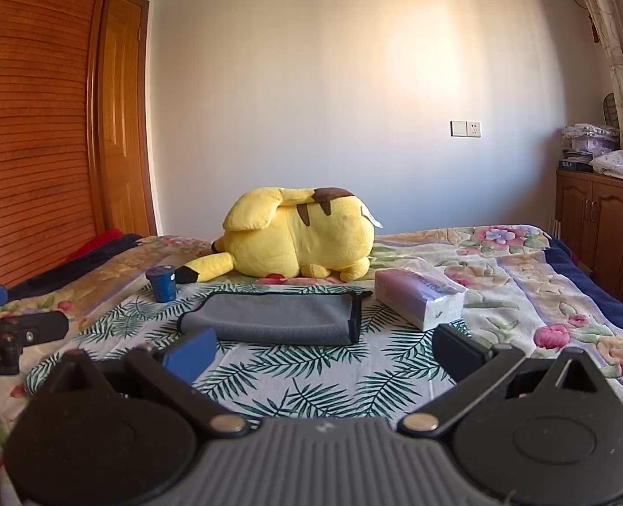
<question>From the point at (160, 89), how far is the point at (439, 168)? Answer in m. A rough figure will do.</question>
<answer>I get 1.74 m.</answer>
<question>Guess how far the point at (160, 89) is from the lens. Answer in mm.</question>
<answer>Roughly 1735 mm.</answer>
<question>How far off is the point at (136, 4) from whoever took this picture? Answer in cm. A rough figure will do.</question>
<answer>The depth is 143 cm.</answer>
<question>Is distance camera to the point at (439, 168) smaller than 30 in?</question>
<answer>No.</answer>
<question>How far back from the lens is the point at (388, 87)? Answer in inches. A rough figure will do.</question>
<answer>Approximately 60 in.</answer>
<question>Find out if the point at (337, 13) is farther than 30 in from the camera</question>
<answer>Yes.</answer>
